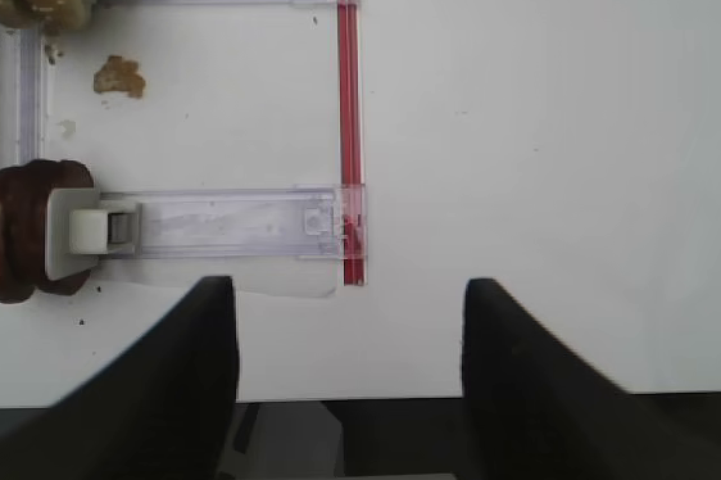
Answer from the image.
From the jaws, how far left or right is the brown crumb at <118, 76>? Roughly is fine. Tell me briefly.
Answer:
Best guess: 12 cm to the left.
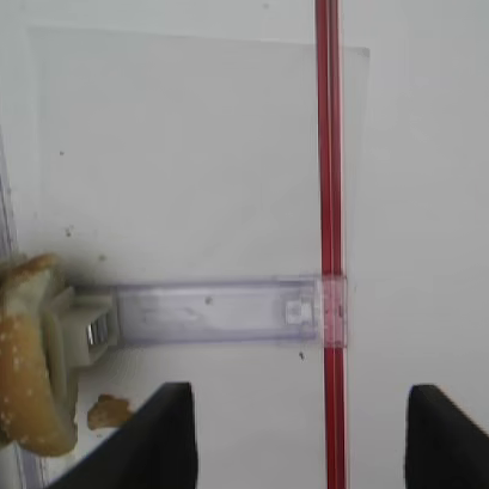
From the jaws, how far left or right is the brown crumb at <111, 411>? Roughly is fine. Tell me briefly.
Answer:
Best guess: 10 cm to the left.
